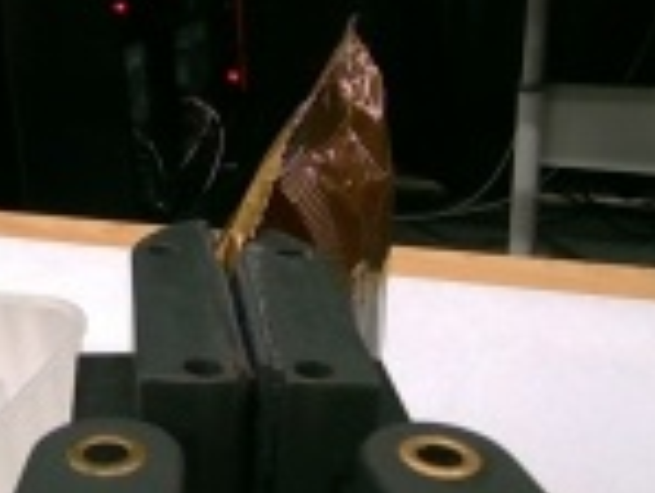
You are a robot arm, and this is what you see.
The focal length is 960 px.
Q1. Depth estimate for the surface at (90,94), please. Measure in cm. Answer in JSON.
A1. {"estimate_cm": 164.6}

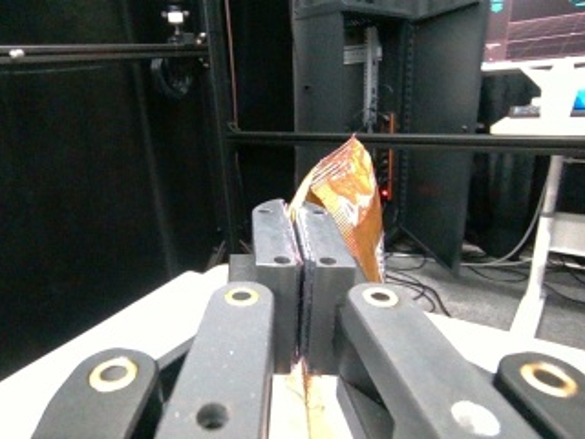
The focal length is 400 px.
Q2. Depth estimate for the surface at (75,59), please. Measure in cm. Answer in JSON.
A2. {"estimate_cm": 97.8}

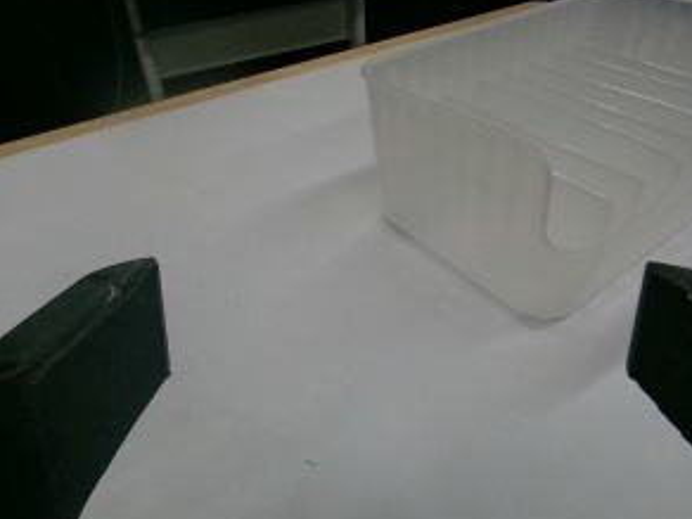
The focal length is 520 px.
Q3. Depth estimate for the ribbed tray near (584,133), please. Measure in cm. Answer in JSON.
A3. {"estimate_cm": 28.6}

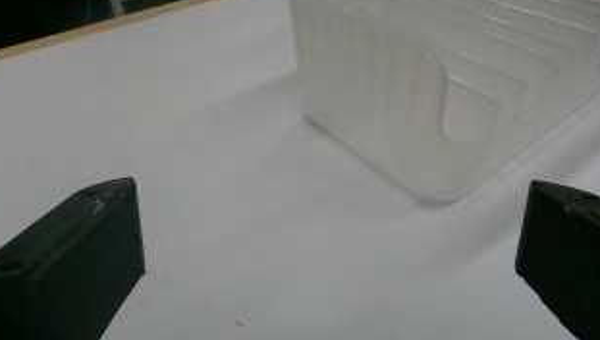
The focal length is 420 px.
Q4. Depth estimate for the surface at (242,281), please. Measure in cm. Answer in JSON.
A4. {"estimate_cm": 20.8}

